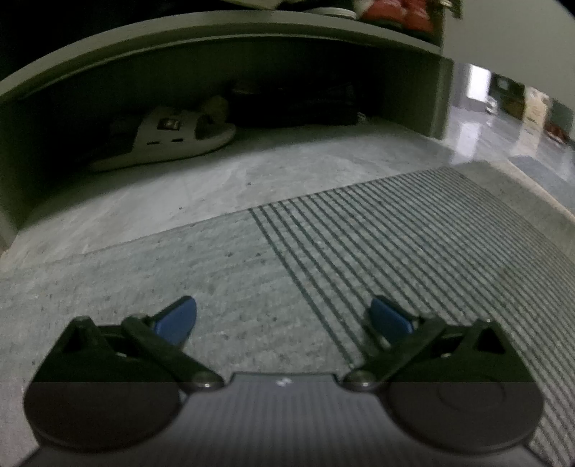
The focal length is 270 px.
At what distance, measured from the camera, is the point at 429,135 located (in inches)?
18.32

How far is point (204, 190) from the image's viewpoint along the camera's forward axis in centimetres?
26.9

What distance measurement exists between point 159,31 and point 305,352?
29.8 centimetres

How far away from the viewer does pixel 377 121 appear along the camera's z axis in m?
0.521

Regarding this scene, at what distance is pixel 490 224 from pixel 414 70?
1.274 feet

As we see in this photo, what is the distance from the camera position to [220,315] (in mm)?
150

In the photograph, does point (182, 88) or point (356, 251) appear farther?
point (182, 88)

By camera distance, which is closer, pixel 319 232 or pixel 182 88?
pixel 319 232

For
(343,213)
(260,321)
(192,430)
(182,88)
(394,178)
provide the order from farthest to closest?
1. (182,88)
2. (394,178)
3. (343,213)
4. (260,321)
5. (192,430)

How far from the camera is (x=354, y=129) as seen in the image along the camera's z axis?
461 millimetres

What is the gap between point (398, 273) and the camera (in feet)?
0.582

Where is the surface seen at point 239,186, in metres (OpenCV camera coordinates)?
(-0.049, -0.055, 0.274)

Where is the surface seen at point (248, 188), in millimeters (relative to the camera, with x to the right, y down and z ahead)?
(-38, -53, 272)

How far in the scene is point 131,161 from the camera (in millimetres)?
324

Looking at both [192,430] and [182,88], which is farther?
[182,88]

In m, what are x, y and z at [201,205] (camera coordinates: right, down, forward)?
(-0.081, -0.033, 0.246)

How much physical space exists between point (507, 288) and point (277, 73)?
58.2 centimetres

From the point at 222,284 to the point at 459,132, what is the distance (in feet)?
2.292

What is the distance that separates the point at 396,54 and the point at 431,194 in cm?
39.8

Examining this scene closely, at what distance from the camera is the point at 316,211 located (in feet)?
0.775

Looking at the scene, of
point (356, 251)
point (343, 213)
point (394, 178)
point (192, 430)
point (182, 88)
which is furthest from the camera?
point (182, 88)

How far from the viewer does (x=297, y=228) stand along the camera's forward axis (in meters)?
0.218

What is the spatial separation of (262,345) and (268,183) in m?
0.186
